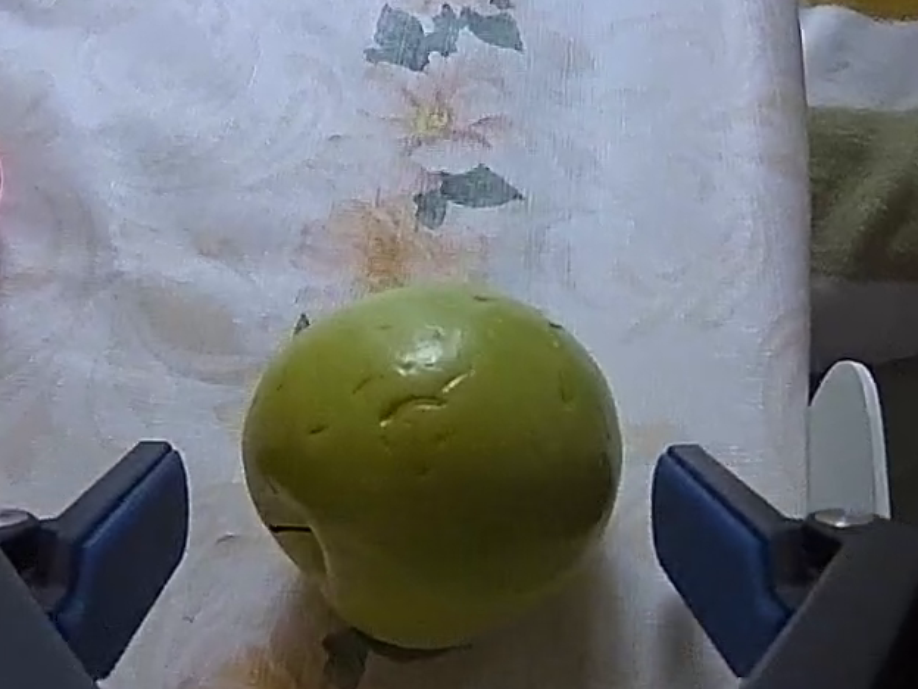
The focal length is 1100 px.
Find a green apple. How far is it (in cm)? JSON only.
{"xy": [434, 477], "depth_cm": 12.2}
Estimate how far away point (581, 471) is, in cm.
12.6
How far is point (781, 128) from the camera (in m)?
0.23
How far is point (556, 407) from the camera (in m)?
0.13
